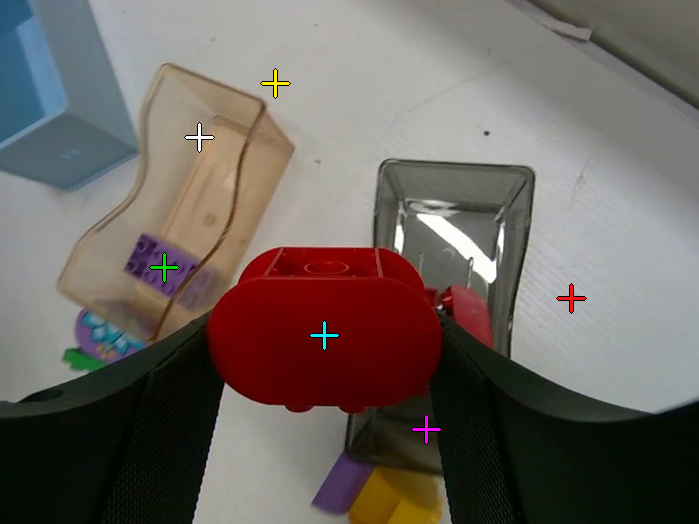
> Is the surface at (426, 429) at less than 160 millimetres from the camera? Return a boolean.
False
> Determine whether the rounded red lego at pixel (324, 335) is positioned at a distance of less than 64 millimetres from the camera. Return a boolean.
False
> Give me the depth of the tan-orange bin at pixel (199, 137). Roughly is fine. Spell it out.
Three hundred thirty-nine millimetres.
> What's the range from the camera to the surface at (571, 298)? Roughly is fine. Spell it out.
Two hundred seventy-three millimetres.
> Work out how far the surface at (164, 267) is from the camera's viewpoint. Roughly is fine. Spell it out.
Three hundred nine millimetres.
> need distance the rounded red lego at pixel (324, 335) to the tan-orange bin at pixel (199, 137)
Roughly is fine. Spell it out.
Two hundred seventy-three millimetres.
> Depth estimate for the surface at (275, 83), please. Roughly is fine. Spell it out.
Three hundred thirty-three millimetres.
